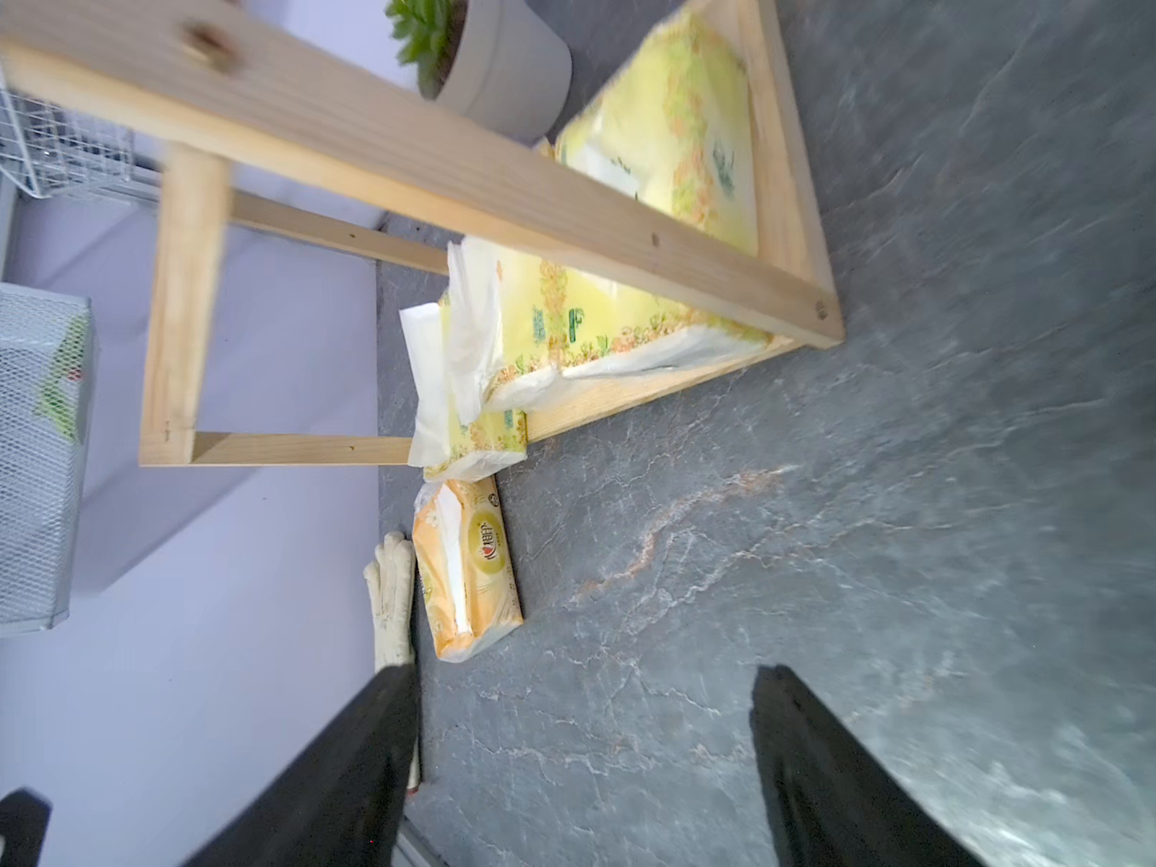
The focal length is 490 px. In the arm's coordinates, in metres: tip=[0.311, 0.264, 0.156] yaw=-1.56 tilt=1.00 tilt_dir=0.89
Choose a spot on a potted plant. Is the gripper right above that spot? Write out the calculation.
Potted plant: pixel (496, 79)
Where the gripper would land: (876, 589)
Offset right in the image ≈ -0.194 m
Offset up in the image ≈ 0.286 m
Image right, in the arm's axes = (cos(yaw), sin(yaw)) = (cos(-1.56), sin(-1.56)) = (0.011, -1.000)
Image up, in the arm's axes = (-sin(yaw), cos(yaw)) = (1.000, 0.011)
Move = offset right · image right + offset up · image up = -0.194 · (0.011, -1.000) + 0.286 · (1.000, 0.011) = (0.284, 0.197) m
Target = tip + move = (0.311, 0.264) + (0.284, 0.197) = (0.595, 0.461) m
Distance to move = √(0.284² + 0.197²) = 0.346 m
Lined up (within 0.02 m)? 0.346 ≥ 0.02, so no
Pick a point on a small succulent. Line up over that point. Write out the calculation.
Small succulent: pixel (428, 34)
Where the gripper would land: (876, 589)
Offset right in the image ≈ -0.217 m
Offset up in the image ≈ 0.310 m
Image right, in the arm's axes = (cos(yaw), sin(yaw)) = (cos(-1.56), sin(-1.56)) = (0.011, -1.000)
Image up, in the arm's axes = (-sin(yaw), cos(yaw)) = (1.000, 0.011)
Move = offset right · image right + offset up · image up = -0.217 · (0.011, -1.000) + 0.310 · (1.000, 0.011) = (0.308, 0.220) m
Target = tip + move = (0.311, 0.264) + (0.308, 0.220) = (0.619, 0.484) m
Distance to move = √(0.308² + 0.220²) = 0.379 m
Lined up before moving (within 0.02 m)? 0.379 ≥ 0.02, so no
